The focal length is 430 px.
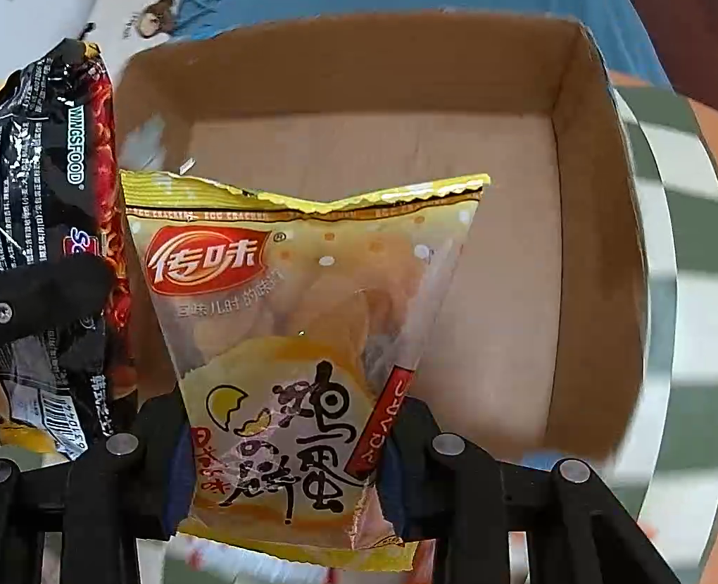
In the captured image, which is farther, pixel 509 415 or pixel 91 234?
pixel 509 415

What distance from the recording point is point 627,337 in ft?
0.632

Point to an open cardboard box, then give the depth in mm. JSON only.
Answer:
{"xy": [597, 222], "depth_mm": 235}

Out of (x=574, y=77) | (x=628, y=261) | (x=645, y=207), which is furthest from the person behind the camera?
(x=645, y=207)

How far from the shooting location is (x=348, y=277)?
91 millimetres

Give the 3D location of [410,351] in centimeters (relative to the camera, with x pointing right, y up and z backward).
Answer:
(1.2, -1.3, -9.6)

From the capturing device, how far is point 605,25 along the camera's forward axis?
66.1 cm

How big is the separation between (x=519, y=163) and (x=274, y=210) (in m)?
0.276

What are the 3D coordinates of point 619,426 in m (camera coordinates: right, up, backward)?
(0.132, -0.069, -0.181)

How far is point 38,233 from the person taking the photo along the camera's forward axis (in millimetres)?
104

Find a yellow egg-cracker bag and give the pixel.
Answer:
(301, 334)

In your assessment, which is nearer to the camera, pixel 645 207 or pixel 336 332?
pixel 336 332

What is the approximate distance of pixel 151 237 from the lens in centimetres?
8.4

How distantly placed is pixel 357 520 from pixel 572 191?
0.857 ft

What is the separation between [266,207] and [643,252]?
7.54 inches

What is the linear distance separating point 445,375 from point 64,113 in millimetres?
268

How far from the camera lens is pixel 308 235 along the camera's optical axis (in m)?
0.089

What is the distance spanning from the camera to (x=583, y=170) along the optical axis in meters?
0.253

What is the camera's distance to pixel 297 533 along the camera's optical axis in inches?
4.11
